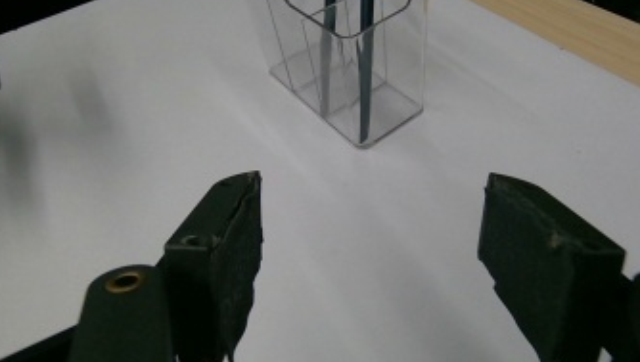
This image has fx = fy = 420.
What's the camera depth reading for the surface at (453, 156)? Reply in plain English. The distance from the camera to the surface at (453, 156) comes out to 10.3 inches.
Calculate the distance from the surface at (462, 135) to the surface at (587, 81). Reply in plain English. The surface at (587, 81) lies at a distance from the surface at (462, 135) of about 4.1 inches.
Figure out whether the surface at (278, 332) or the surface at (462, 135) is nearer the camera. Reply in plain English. For the surface at (462, 135) versus the surface at (278, 332), closer to the camera is the surface at (278, 332).
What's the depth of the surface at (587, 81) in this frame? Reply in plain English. The image puts the surface at (587, 81) at a depth of 11.3 inches.
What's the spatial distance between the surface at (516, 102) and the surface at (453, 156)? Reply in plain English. Taking depth into account, the surface at (516, 102) and the surface at (453, 156) are 2.7 inches apart.
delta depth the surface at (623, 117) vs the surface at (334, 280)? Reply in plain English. Taking the surface at (334, 280) as the reference, the surface at (623, 117) is farther away by 1.5 inches.
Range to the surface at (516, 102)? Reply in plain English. The scene depth at the surface at (516, 102) is 11.2 inches.
